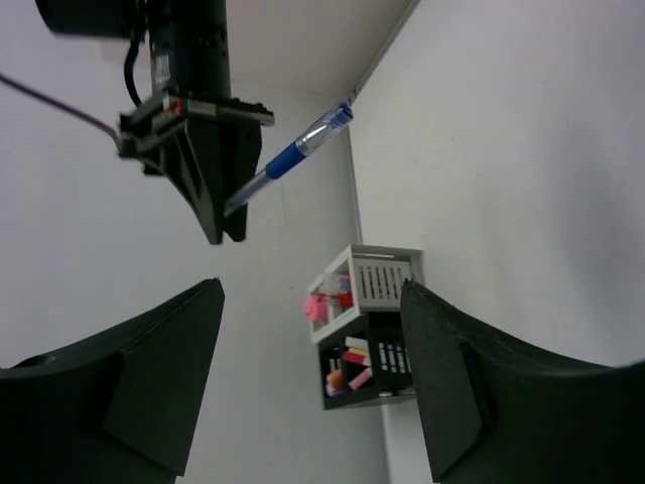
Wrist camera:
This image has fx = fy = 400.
The z-distance from the camera to pixel x=406, y=142 is 0.69 metres.
The camera is separated from pixel x=504, y=109 by 0.48 metres.
Comparing pixel x=128, y=139 with pixel x=65, y=453, the object at greater depth is pixel x=128, y=139.
As far as I can tell, pixel x=59, y=156 is 0.74 metres from the camera.
From pixel x=504, y=109 to pixel x=59, y=156 it is 0.77 metres.
When pixel x=29, y=235 and pixel x=618, y=287 are compared by camera distance, the farther is pixel x=29, y=235.
